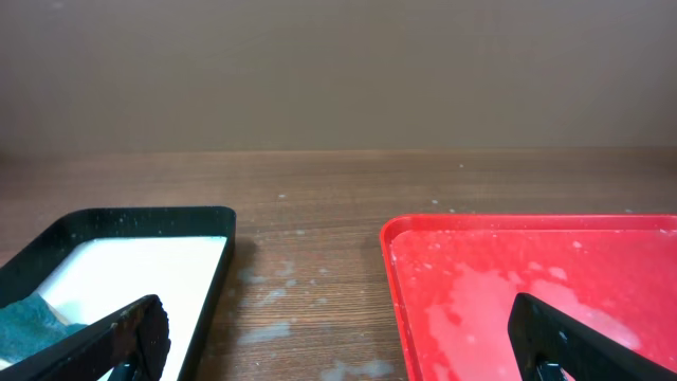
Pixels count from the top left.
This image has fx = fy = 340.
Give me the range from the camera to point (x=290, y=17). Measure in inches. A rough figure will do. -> approx. 20 in
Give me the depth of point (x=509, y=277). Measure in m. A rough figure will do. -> approx. 0.34 m
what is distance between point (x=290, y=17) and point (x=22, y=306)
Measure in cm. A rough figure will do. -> approx. 46 cm
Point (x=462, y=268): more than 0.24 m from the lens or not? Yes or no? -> yes
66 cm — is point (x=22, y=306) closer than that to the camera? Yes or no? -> yes
